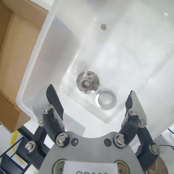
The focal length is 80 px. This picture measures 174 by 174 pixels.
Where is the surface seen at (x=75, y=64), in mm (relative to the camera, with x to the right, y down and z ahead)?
(-27, -55, 194)

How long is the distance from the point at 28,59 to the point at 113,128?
308mm

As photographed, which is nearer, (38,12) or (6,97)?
(38,12)

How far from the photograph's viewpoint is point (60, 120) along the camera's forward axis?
0.089 meters

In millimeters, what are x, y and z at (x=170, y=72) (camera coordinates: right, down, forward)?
(172, -30, 150)

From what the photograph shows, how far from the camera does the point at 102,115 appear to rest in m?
0.213

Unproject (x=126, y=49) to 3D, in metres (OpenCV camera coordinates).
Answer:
(0.082, -0.078, 0.161)

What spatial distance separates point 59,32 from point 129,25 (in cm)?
13.5

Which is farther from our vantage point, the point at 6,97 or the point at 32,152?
the point at 6,97

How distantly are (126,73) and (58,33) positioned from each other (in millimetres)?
152

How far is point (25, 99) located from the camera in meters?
0.134

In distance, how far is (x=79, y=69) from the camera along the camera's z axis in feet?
0.639

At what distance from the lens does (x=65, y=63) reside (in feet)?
0.609

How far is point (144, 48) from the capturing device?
153mm

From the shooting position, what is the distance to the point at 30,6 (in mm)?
124

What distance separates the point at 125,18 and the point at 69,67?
0.511ft

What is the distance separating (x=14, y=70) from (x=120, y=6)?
331 millimetres

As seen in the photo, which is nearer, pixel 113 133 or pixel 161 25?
pixel 113 133

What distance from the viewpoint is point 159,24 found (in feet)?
0.440

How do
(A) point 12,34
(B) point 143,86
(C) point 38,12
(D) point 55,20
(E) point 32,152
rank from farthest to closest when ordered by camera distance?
(A) point 12,34
(B) point 143,86
(C) point 38,12
(D) point 55,20
(E) point 32,152

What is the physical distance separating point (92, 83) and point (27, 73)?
121 millimetres

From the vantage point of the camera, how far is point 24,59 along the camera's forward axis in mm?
222

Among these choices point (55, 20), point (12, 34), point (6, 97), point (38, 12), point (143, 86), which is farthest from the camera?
point (6, 97)
